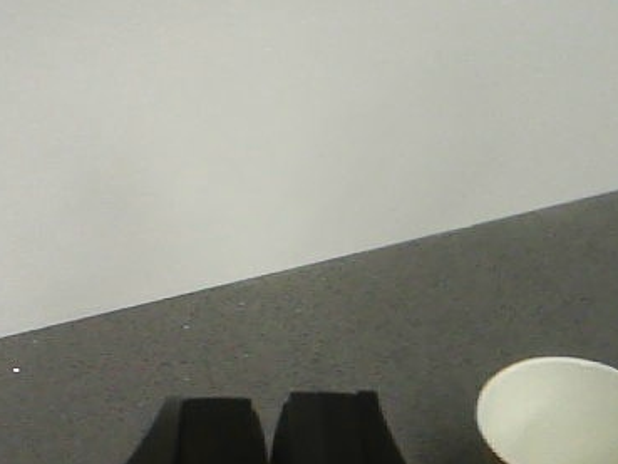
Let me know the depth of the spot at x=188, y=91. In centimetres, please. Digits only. 66
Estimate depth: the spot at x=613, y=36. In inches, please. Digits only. 30
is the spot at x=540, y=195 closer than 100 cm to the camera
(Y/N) Y
